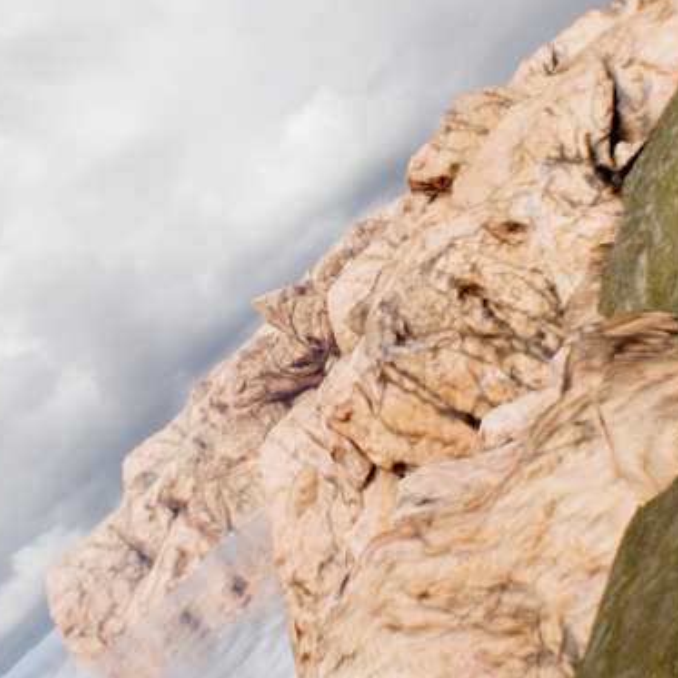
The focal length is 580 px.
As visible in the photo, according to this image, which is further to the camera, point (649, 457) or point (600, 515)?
point (600, 515)

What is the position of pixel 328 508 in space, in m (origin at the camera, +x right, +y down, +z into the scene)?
(-0.95, 17.82, 67.90)

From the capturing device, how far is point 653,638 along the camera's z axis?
42.4ft

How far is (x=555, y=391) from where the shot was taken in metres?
31.1

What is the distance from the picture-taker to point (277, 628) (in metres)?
81.7

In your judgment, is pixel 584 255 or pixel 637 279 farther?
pixel 584 255

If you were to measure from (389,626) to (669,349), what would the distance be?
1446 cm

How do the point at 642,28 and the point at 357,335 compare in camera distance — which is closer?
the point at 642,28

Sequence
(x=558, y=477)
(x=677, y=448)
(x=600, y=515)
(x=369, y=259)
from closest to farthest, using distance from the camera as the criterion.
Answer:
(x=677, y=448) < (x=600, y=515) < (x=558, y=477) < (x=369, y=259)

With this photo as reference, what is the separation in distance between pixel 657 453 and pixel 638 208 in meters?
17.8

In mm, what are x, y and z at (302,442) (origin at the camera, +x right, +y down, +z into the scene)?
(-3958, 11277, 70236)

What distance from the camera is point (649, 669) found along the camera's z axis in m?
12.4

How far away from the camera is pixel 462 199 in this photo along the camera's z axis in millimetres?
54450

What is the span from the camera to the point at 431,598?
21.0m

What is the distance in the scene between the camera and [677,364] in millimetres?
20620

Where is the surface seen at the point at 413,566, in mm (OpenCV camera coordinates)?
(2802, 8007, 22788)

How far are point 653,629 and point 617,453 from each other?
7051 millimetres

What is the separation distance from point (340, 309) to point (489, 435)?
4041 cm

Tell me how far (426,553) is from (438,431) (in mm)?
21515

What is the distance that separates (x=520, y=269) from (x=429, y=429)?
1356cm

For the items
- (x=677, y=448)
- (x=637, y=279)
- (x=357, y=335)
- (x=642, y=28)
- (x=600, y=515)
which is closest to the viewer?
(x=677, y=448)

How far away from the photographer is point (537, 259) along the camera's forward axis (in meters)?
41.6

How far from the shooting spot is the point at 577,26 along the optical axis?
6824 centimetres
